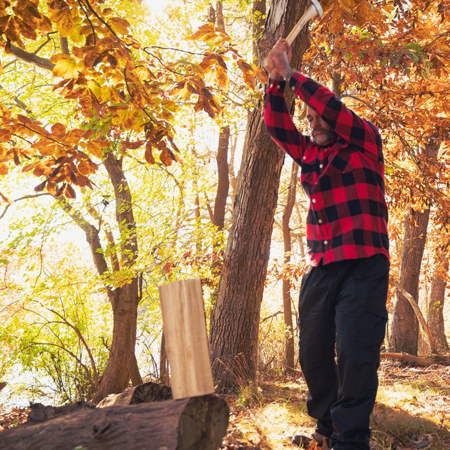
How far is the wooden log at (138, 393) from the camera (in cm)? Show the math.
Edges: (97, 403), (172, 394)
True size ≈ 37.5 cm
Size in pixels = √((172 − 97)² + (403 − 394)²) = 76 px
Focal length ≈ 490 px
Distance = focal length × true size / size in pixels = 490 × 37.5 / 76 = 241.8 cm
